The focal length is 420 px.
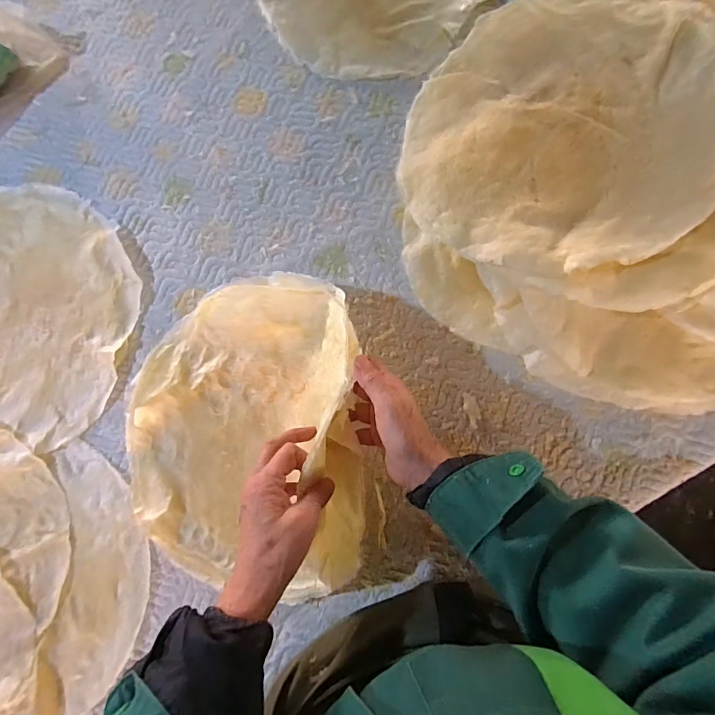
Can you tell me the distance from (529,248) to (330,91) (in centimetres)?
40.2

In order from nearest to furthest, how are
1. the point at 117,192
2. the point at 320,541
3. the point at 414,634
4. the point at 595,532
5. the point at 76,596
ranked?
the point at 595,532
the point at 414,634
the point at 320,541
the point at 76,596
the point at 117,192

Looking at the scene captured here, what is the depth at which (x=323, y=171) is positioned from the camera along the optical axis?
1.982 ft

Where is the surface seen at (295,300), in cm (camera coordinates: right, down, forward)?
(-7.1, -6.7, 49.7)

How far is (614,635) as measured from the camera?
0.27m

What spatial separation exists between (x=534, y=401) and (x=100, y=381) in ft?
1.84

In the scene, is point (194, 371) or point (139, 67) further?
point (139, 67)

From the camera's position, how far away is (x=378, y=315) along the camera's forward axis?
555 mm

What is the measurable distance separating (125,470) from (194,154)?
44.6 cm

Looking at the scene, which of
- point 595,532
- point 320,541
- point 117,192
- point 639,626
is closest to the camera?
point 639,626

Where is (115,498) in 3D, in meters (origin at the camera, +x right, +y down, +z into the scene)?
(-0.299, 0.175, 0.539)

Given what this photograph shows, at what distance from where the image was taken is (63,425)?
0.56 meters

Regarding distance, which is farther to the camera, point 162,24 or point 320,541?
point 162,24

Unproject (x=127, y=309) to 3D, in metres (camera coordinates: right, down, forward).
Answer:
(-0.306, -0.064, 0.582)

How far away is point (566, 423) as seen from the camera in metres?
0.51

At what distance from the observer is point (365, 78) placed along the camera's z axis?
625mm

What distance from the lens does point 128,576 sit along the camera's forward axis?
52.4 cm

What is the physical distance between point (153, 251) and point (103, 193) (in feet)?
0.41

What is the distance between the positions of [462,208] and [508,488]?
12.66 inches

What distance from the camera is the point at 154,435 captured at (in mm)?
540

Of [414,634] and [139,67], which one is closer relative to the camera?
[414,634]

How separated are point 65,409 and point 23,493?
11.1 centimetres

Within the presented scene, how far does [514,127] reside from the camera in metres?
0.48
